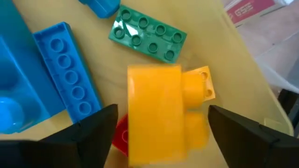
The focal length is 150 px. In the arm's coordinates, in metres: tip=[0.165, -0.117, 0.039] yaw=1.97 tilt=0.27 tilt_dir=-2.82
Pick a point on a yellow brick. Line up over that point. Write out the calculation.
Yellow brick: at (160, 116)
Going straight down, the gripper lands at: (164, 110)
Offset right in the picture ~ -0.004 m
Offset up in the picture ~ -0.002 m
Picture right, in the arm's axes = (cos(yaw), sin(yaw)) = (cos(1.97), sin(1.97)) = (-0.389, 0.921)
Picture up, in the arm's axes = (-sin(yaw), cos(yaw)) = (-0.921, -0.389)
Move = offset right * picture right + offset up * picture up = -0.004 * (-0.389, 0.921) + (-0.002) * (-0.921, -0.389) = (0.003, -0.003) m
Target = tip + move = (0.165, -0.117) + (0.003, -0.003) = (0.168, -0.120) m
Distance to move = sqrt(0.003**2 + (-0.003)**2) = 0.004 m
Lined up already (within 0.02 m)? 0.004 < 0.02, so yes
